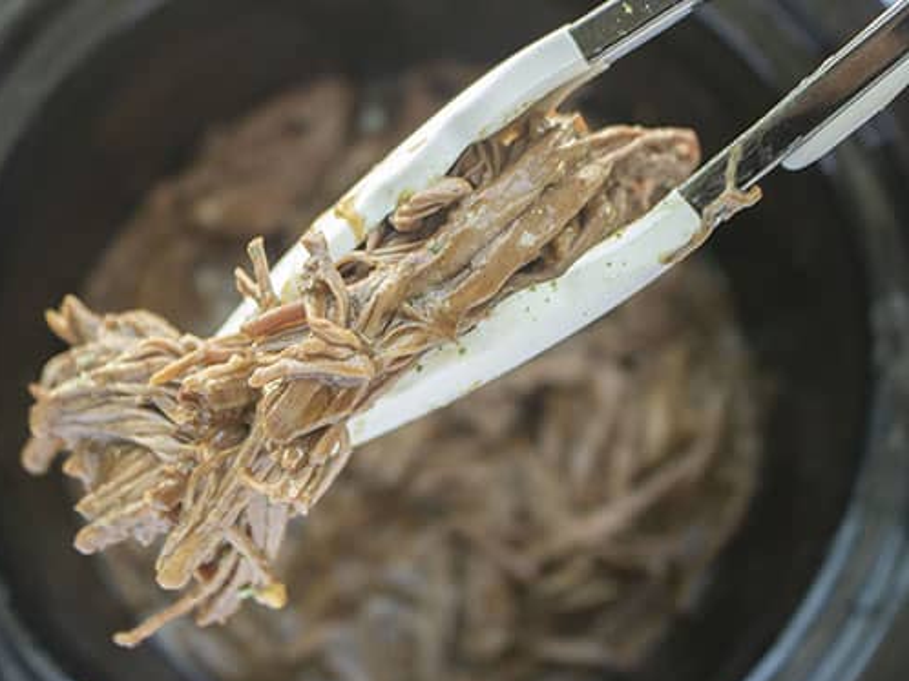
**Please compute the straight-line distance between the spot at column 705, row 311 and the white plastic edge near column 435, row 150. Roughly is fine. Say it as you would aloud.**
fourteen centimetres

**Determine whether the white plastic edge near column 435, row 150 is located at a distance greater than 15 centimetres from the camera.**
yes

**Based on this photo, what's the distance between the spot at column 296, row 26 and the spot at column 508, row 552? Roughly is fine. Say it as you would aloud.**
fifteen centimetres

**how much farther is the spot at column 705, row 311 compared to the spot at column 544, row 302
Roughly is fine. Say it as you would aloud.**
twelve centimetres

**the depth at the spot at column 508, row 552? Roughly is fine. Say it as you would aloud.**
forty-three centimetres

